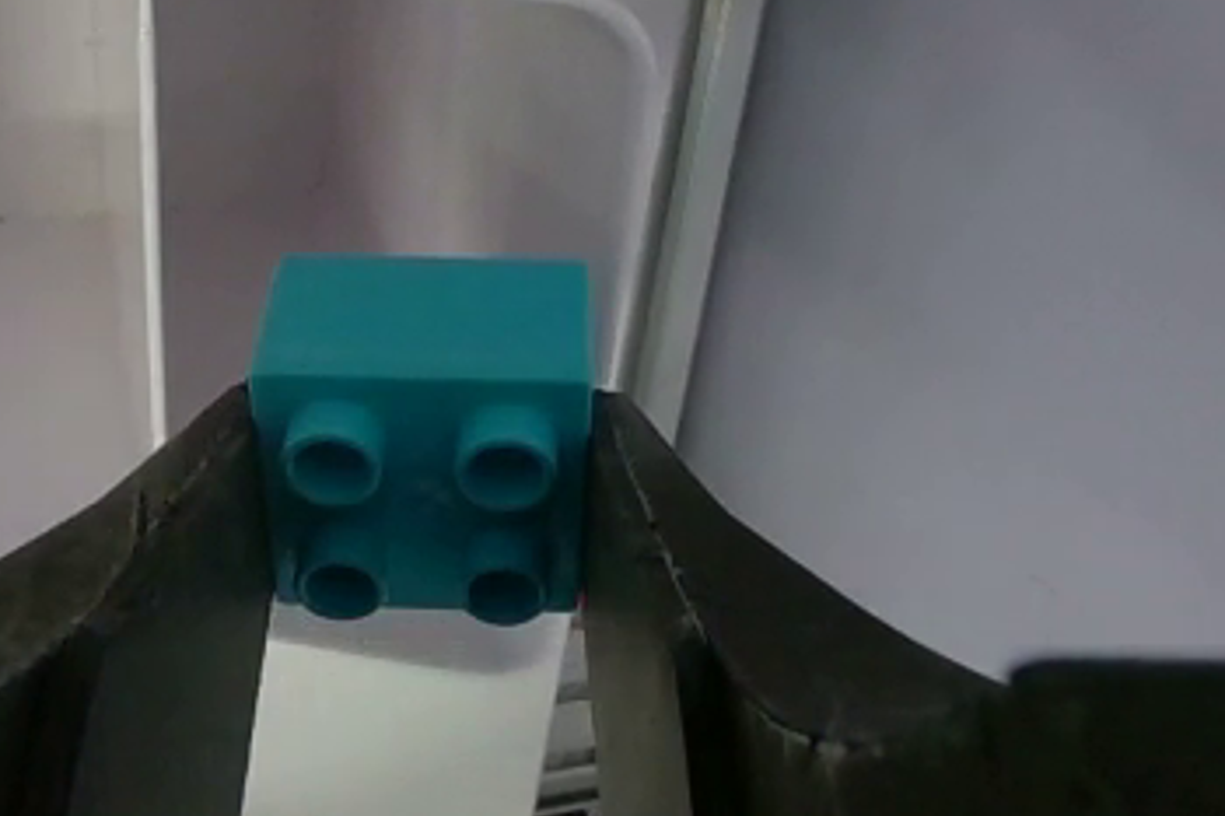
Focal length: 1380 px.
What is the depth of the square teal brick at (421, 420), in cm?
14.3
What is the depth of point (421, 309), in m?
0.14
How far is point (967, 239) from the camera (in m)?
0.28
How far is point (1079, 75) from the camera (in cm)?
24.4
